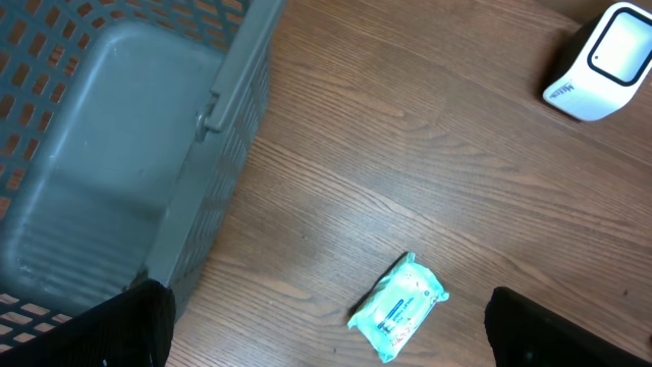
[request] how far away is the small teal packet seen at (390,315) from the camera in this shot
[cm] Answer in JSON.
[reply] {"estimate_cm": 41.9}
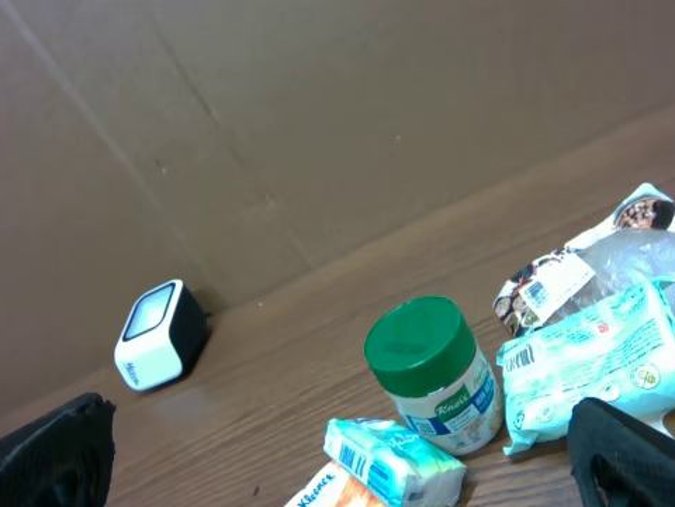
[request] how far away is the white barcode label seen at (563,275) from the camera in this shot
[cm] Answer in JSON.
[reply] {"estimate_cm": 32.6}
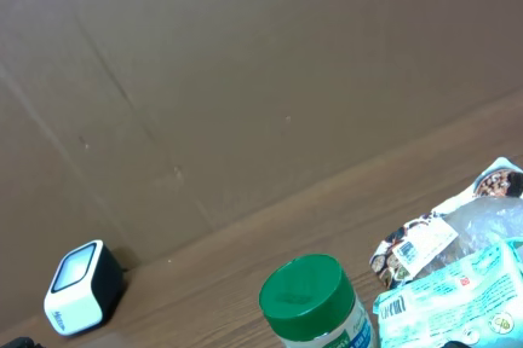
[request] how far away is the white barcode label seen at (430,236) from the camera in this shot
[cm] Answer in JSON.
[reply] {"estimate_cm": 32.6}
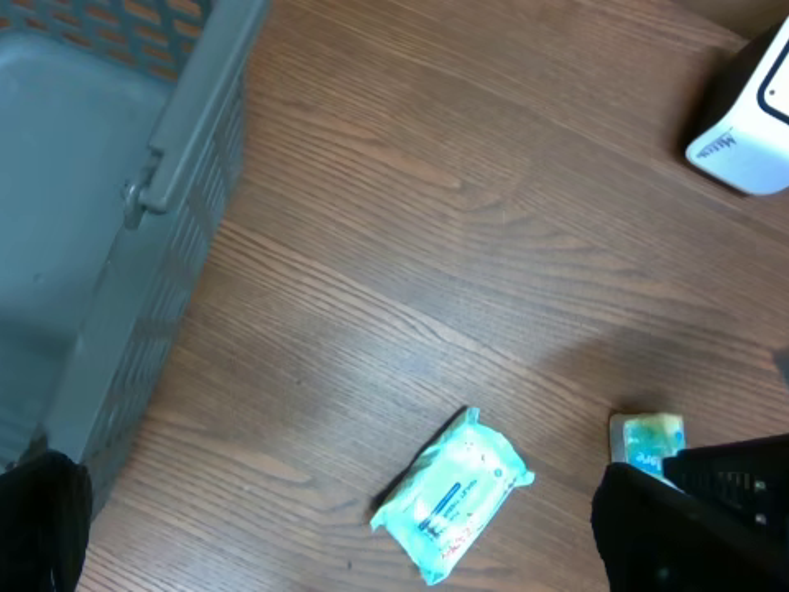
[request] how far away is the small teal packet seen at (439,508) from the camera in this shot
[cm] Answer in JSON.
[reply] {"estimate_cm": 41.8}
